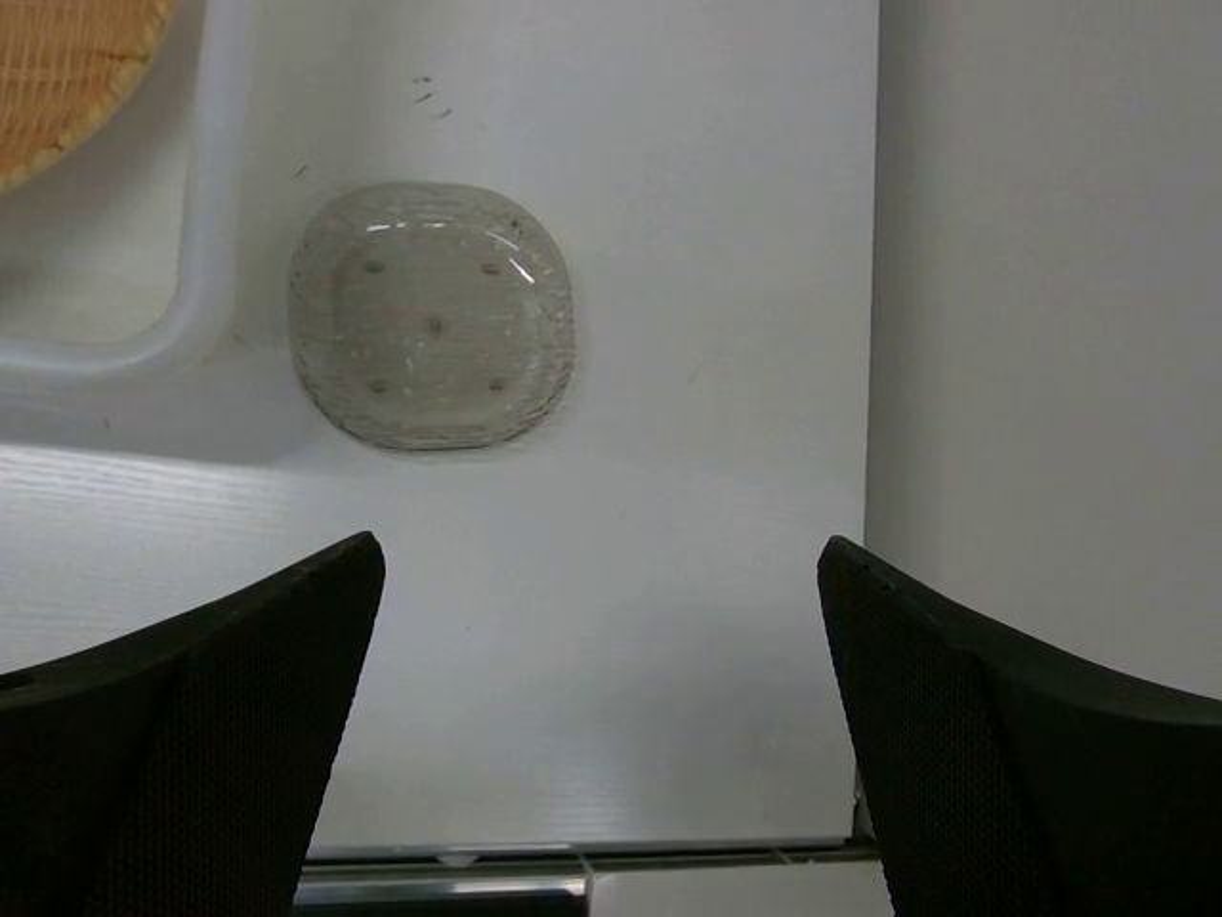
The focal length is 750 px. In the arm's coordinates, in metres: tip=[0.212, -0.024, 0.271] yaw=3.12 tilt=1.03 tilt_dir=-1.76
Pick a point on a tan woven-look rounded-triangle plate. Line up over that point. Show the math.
Tan woven-look rounded-triangle plate: pixel (73, 56)
Where the gripper would land: (489, 553)
Offset right in the image ≈ -0.198 m
Offset up in the image ≈ 0.225 m
Image right, in the arm's axes = (cos(yaw), sin(yaw)) = (cos(3.12), sin(3.12)) = (-1.000, 0.022)
Image up, in the arm's axes = (-sin(yaw), cos(yaw)) = (-0.022, -1.000)
Move = offset right × image right + offset up × image up = -0.198 × (-1.000, 0.022) + 0.225 × (-0.022, -1.000) = (0.193, -0.229) m
Target = tip + move = (0.212, -0.024) + (0.193, -0.229) = (0.405, -0.253) m
Length of the move = √(0.193² + (-0.229)²) = 0.299 m
Lined up to begin with (within 0.02 m)? 0.299 ≥ 0.02, so no
